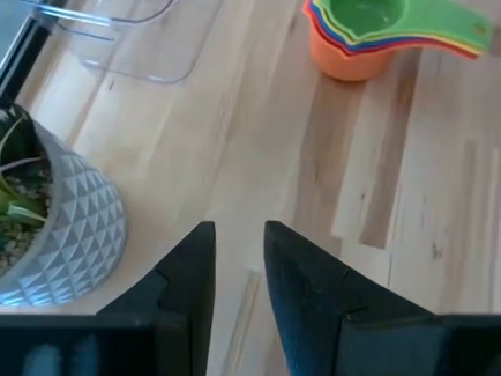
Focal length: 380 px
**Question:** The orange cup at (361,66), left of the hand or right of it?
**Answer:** Right

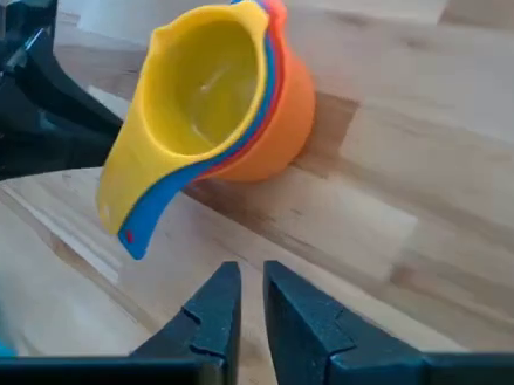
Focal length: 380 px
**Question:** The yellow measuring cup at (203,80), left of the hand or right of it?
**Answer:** Left

